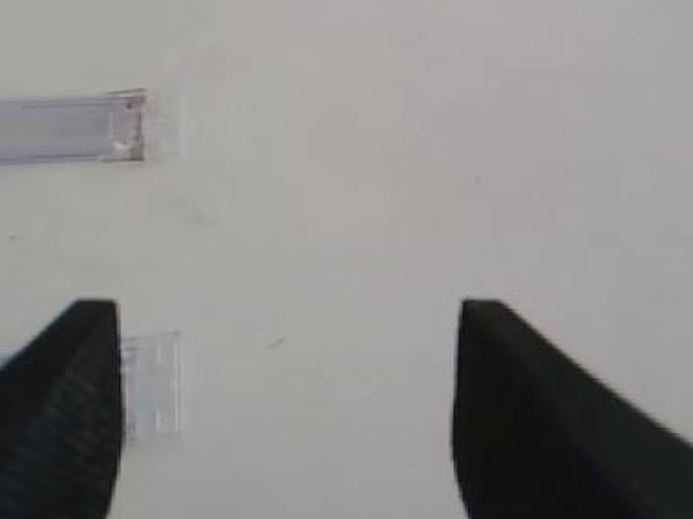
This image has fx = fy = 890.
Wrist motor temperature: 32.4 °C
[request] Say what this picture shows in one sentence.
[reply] Two dark gripper fingers reach over a pale, mostly bare surface with two clear plastic-looking objects at the left.
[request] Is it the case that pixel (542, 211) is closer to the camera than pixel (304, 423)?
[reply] no
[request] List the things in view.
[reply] Two clear plastic-looking objects, two dark gripper fingers and a pale surface with small marks.
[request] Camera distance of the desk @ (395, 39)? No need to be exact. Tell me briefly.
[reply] It's about 16 inches away.
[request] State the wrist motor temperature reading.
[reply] 32.4 °C
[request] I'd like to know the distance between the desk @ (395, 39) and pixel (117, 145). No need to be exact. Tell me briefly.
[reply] Looks like 5 inches.
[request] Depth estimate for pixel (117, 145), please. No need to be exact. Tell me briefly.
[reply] About 14 inches.
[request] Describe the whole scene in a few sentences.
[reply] The view is of a plain whitish surface with a few small specks and marks on it. Two clear, see-through objects come in from the left edge, the lower one partly hidden by a dark gripper finger. A second dark finger is at the lower right, and the rest of the surface is empty.
